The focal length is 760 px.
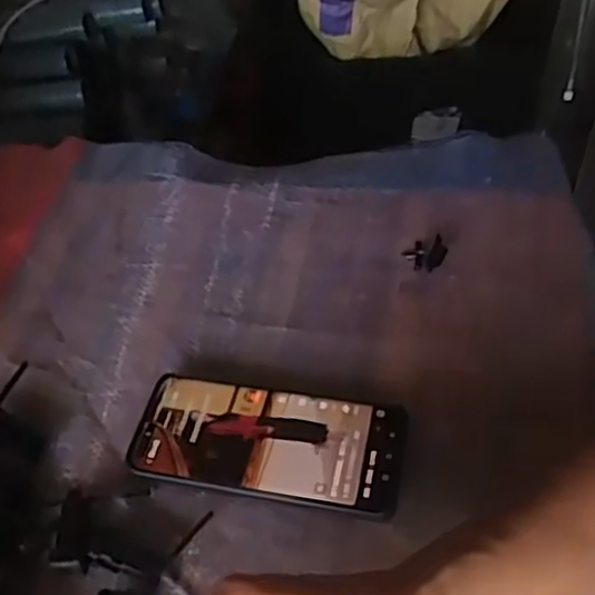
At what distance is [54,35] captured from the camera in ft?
2.814

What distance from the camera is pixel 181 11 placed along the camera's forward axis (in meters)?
1.229

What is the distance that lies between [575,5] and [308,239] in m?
1.098

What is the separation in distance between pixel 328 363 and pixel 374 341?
0.116 feet

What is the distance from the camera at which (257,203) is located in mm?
651

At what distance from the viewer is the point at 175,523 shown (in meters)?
0.434

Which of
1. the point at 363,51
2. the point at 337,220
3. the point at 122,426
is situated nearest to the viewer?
the point at 122,426

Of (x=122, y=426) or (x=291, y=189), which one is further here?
(x=291, y=189)

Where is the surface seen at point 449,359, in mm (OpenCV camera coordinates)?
(100, 42, 506)

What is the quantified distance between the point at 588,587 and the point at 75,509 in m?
0.279

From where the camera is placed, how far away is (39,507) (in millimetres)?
447

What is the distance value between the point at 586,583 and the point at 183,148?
1.735 ft

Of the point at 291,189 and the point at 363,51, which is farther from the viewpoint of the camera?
the point at 363,51

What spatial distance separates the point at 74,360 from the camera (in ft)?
1.761

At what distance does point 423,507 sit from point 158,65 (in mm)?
933

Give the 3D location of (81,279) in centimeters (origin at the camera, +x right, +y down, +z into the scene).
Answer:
(-17.0, -1.4, 58.9)

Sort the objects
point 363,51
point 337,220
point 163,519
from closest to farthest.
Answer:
point 163,519, point 337,220, point 363,51

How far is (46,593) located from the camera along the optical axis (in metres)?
0.405

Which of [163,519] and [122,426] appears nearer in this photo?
[163,519]

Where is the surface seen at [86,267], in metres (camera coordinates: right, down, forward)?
(-0.169, -0.023, 0.601)

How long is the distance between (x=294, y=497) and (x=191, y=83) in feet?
3.138

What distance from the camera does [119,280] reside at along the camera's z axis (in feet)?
1.966

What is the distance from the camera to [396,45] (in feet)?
4.116
